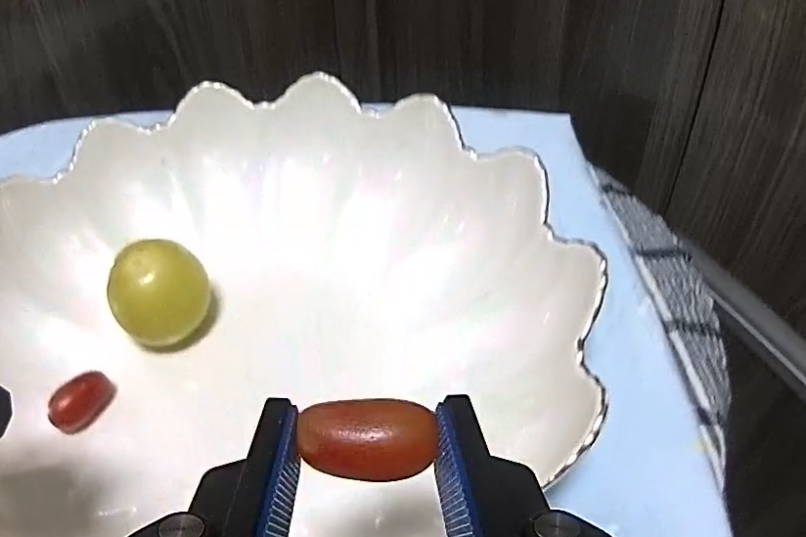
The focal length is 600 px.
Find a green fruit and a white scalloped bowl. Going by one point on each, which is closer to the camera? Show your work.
Green fruit: at (157, 286), depth ≈ 24.6 cm
White scalloped bowl: at (369, 255), depth ≈ 29.4 cm
Comparison: 24.6 < 29.4
Closer to the camera: green fruit
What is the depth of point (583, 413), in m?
0.169
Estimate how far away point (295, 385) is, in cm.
25.2
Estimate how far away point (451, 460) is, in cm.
10.0
